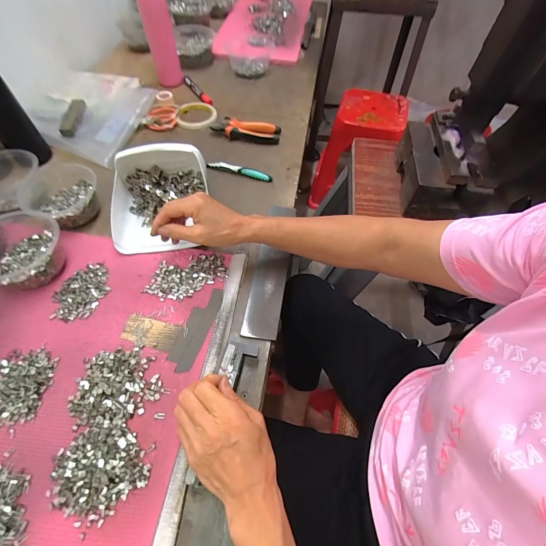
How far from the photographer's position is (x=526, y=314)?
25.4cm

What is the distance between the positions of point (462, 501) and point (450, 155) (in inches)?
20.04

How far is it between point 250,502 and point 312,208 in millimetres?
1363

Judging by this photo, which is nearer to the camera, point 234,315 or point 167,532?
point 167,532

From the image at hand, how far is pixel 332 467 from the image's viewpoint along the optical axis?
1.633ft

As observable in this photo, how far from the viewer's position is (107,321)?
39.8cm

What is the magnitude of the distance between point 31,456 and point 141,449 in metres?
0.113

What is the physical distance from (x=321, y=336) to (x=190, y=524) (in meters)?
0.393

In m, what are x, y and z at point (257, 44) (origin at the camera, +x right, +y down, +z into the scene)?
(-0.046, -0.695, 0.883)

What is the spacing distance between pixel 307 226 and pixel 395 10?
55.88 inches

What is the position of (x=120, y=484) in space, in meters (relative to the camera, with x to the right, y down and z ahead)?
(-0.155, 0.214, 0.299)

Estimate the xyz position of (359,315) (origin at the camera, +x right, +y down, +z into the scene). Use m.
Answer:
(0.187, 0.091, 0.638)

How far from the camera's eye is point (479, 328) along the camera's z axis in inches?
12.38

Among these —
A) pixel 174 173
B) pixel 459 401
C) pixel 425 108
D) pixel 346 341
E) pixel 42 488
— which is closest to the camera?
pixel 459 401

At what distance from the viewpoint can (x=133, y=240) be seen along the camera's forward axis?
0.464m

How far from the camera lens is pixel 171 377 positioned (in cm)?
36.2

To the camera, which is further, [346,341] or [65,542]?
[346,341]

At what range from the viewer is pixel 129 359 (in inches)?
14.33

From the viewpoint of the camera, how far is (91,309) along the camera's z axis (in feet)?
1.323

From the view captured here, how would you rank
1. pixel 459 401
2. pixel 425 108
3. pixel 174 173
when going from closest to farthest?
pixel 459 401, pixel 174 173, pixel 425 108

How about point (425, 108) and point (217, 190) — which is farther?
point (425, 108)

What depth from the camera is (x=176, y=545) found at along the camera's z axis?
0.286 metres

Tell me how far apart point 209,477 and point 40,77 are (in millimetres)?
836
